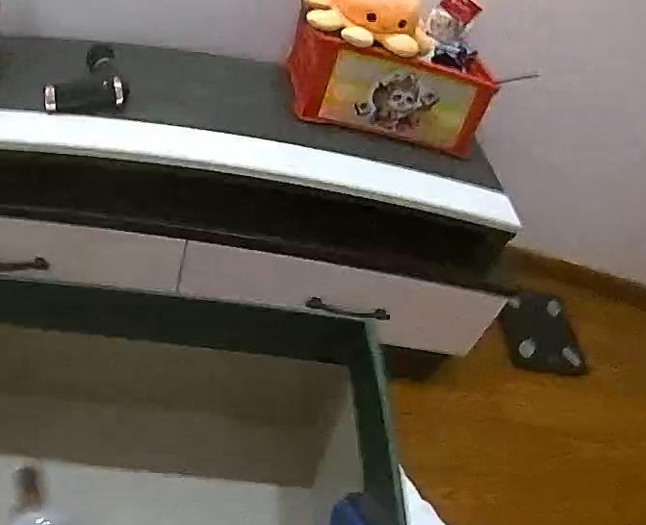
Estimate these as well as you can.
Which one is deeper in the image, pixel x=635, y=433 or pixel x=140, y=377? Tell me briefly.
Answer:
Pixel x=635, y=433 is further.
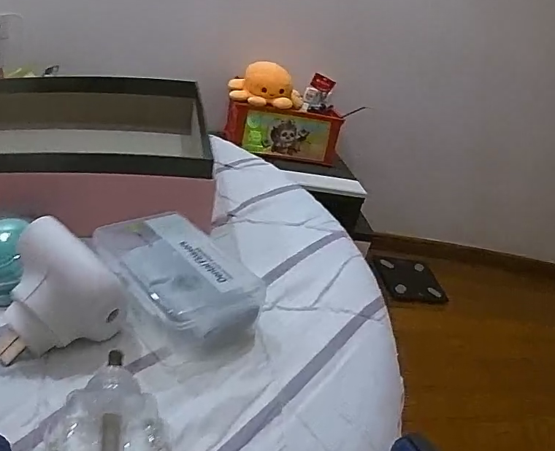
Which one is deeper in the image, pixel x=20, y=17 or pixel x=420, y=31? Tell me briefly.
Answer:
Pixel x=420, y=31 is further.
